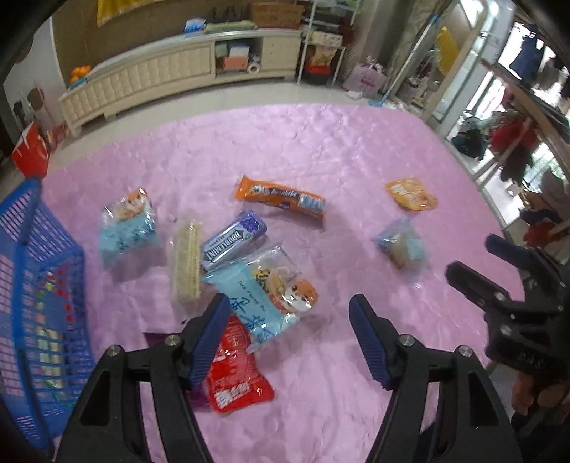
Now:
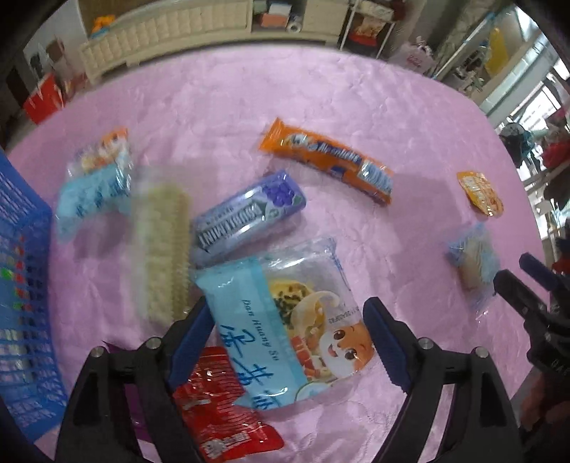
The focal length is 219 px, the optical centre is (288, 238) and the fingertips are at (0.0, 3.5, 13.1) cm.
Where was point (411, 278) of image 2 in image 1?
[348, 264]
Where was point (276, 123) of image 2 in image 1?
[243, 178]
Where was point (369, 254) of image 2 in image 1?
[313, 253]
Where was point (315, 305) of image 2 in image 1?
[276, 275]
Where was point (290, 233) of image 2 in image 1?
[260, 246]
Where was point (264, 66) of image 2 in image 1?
[231, 128]
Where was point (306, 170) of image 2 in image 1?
[265, 207]
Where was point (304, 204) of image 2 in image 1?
[266, 229]
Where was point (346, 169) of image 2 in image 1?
[290, 202]
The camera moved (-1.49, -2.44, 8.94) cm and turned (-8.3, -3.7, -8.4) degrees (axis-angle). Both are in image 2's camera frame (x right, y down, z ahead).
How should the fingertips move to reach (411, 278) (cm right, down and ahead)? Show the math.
Match in image 1: (348, 264)
Lens distortion: too large to triangulate
Depth by eye ≈ 14.6 cm
Right of the camera ≈ 9.4 cm
Down from the camera ≈ 3.0 cm
Offset = (right, down, depth) − fingertips = (9.4, 3.0, 14.6) − (0.0, 3.5, 13.1) = (9.4, -0.5, 1.5) cm
Would the fingertips close on that exact spot? no
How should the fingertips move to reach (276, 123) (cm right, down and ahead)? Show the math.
Match in image 1: (243, 178)
Lens distortion: too large to triangulate
Depth by eye ≈ 15.0 cm
Right of the camera ≈ -0.9 cm
Down from the camera ≈ -8.8 cm
Offset = (right, down, depth) − fingertips = (-0.9, -8.8, 15.0) − (0.0, 3.5, 13.1) = (-0.9, -12.3, 1.9) cm
Would the fingertips close on that exact spot? no
